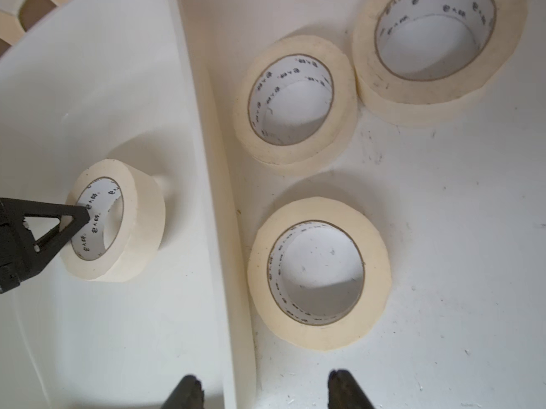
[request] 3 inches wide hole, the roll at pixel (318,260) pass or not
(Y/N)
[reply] N
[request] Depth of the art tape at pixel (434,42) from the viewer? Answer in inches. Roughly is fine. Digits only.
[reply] 10
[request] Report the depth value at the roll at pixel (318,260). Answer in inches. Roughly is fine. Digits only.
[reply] 10
